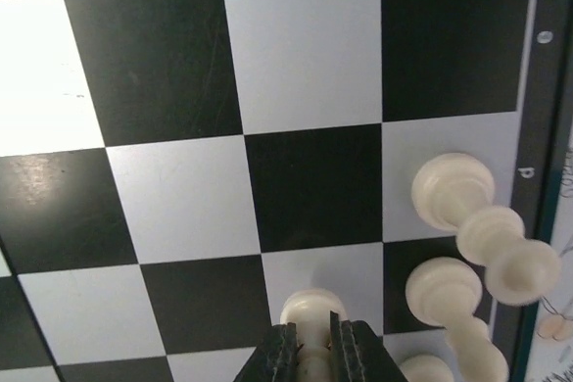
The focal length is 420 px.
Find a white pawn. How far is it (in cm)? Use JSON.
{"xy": [442, 281], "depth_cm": 10.7}
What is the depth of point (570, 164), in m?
0.122
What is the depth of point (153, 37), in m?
0.086
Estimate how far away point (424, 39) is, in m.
0.089
